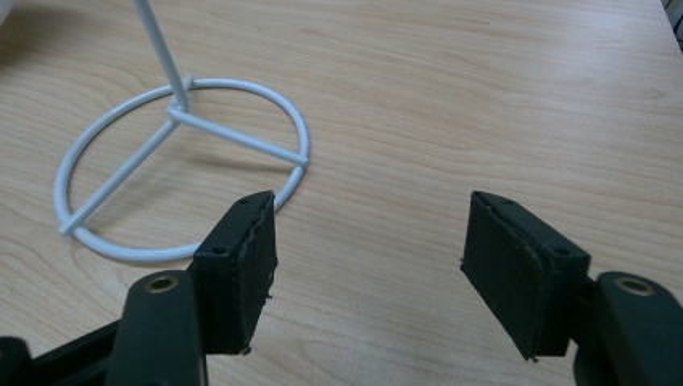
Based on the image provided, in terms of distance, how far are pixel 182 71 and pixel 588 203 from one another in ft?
0.861

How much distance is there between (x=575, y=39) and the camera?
259 millimetres

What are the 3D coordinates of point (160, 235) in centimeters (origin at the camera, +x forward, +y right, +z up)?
(16.6, -8.6, -2.0)

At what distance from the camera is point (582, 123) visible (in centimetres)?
20.4

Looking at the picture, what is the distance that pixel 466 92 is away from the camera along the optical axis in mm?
224

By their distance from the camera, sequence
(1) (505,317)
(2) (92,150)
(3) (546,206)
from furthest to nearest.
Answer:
(2) (92,150) > (3) (546,206) > (1) (505,317)

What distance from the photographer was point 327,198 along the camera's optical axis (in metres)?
0.178

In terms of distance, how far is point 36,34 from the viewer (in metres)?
0.283

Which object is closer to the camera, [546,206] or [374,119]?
[546,206]

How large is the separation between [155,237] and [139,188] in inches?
1.33

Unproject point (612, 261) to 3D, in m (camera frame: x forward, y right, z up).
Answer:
(0.153, 0.121, -0.030)

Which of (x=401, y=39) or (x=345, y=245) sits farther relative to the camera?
(x=401, y=39)

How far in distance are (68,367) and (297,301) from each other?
9.3 cm

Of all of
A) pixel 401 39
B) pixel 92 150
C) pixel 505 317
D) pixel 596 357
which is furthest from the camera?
pixel 401 39

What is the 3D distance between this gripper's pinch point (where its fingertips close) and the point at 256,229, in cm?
4.1

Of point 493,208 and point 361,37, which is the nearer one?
point 493,208

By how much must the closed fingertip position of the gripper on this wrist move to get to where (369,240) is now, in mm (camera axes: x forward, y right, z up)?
(51, 5, -13)

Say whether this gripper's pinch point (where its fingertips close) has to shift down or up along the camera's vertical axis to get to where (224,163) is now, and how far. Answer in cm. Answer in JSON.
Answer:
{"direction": "up", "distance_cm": 2.5}

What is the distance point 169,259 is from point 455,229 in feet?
0.432

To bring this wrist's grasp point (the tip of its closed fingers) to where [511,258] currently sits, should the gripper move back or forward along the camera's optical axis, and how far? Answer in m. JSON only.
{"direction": "back", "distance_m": 0.033}

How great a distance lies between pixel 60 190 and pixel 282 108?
12.7 cm

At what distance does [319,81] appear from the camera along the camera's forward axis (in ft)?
0.769

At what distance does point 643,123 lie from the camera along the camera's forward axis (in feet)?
0.666

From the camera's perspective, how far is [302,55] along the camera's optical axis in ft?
0.835

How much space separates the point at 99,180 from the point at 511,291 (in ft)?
0.664

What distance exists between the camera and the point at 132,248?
0.163 metres

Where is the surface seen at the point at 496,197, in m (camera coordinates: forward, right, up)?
(0.094, 0.042, -0.001)
